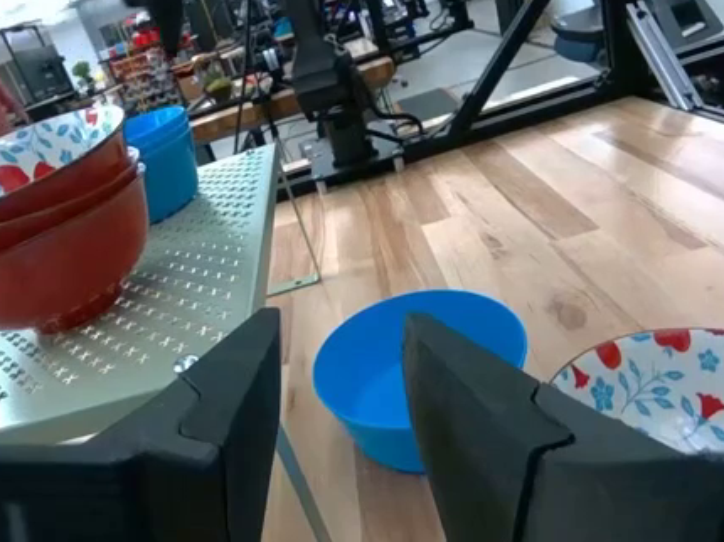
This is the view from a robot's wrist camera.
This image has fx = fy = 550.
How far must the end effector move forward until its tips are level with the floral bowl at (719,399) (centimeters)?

About 10.2 centimeters

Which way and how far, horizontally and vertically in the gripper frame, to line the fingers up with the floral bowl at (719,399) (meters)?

Right by 0.172 meters, then down by 0.089 meters

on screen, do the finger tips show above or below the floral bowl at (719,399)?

Above

